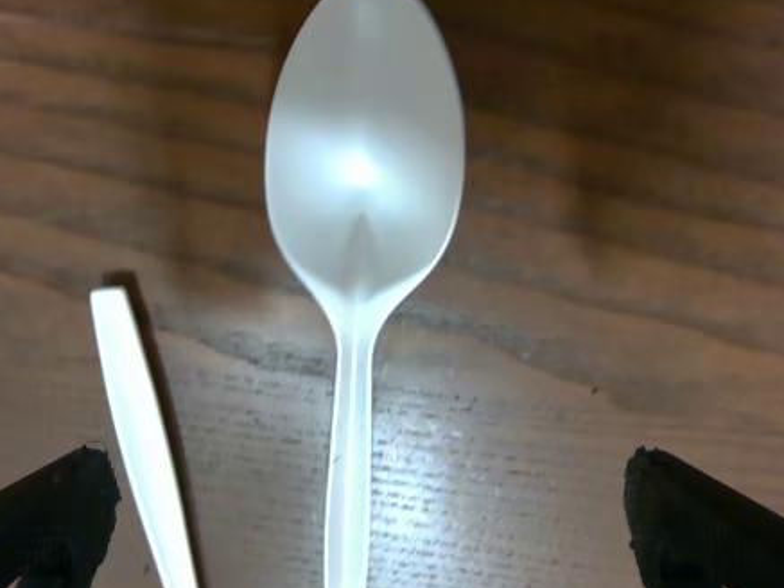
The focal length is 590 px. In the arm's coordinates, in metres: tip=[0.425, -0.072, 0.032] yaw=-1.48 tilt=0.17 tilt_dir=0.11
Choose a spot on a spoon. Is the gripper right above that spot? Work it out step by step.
Spoon: pixel (365, 124)
Where the gripper would land: (359, 373)
Offset right in the image ≈ 0.000 m
Offset up in the image ≈ 0.055 m
Image right, in the arm's axes = (cos(yaw), sin(yaw)) = (cos(-1.48), sin(-1.48)) = (0.091, -0.996)
Image up, in the arm's axes = (-sin(yaw), cos(yaw)) = (0.996, 0.091)
Move = offset right × image right + offset up × image up = 0.000 × (0.091, -0.996) + 0.055 × (0.996, 0.091) = (0.055, 0.005) m
Goal = tip + move = (0.425, -0.072) + (0.055, 0.005) = (0.480, -0.067) m
Length of the move = √(0.055² + 0.005²) = 0.055 m
Lined up (within 0.02 m)? 0.055 ≥ 0.02, so no
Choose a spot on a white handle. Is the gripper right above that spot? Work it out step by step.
White handle: pixel (348, 463)
Where the gripper would land: (359, 373)
Offset right in the image ≈ -0.003 m
Offset up in the image ≈ -0.025 m
Image right, in the arm's axes = (cos(yaw), sin(yaw)) = (cos(-1.48), sin(-1.48)) = (0.091, -0.996)
Image up, in the arm's axes = (-sin(yaw), cos(yaw)) = (0.996, 0.091)
Move = offset right × image right + offset up × image up = -0.003 × (0.091, -0.996) + (-0.025) × (0.996, 0.091) = (-0.025, 0.001) m
Goal = tip + move = (0.425, -0.072) + (-0.025, 0.001) = (0.400, -0.071) m
Length of the move = √((-0.025)² + 0.001²) = 0.025 m
Lined up (within 0.02 m)? 0.025 ≥ 0.02, so no
